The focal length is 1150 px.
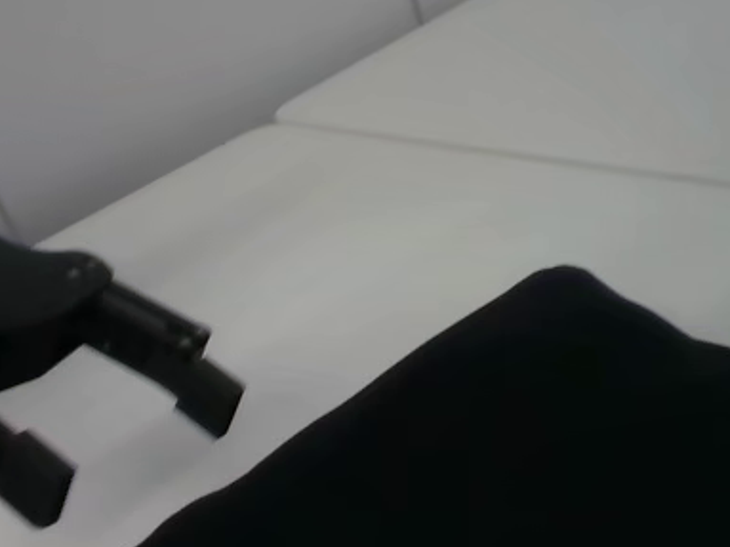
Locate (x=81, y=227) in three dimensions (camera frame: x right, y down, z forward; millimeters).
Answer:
(-203, -33, 824)

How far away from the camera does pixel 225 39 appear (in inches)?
36.70

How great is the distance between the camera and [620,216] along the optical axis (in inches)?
21.61

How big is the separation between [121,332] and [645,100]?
1.214 feet

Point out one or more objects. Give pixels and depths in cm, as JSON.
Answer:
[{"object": "cloth", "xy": [595, 525], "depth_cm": 37.0}]

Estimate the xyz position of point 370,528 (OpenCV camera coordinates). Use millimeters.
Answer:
(2, 89, 404)

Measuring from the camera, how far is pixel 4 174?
2.777 feet

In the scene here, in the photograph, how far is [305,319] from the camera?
0.571 meters

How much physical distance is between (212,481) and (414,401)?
88 millimetres

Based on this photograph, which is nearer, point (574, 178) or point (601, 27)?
point (574, 178)

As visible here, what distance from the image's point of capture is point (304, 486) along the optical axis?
0.439 metres

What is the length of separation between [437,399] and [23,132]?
50.2 centimetres

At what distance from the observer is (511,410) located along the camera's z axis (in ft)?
1.433

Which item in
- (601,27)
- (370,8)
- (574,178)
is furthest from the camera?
(370,8)

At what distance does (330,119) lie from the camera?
2.811ft

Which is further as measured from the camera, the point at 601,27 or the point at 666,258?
the point at 601,27

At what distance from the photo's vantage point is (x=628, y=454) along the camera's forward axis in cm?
39.4

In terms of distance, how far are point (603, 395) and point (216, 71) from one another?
585 mm
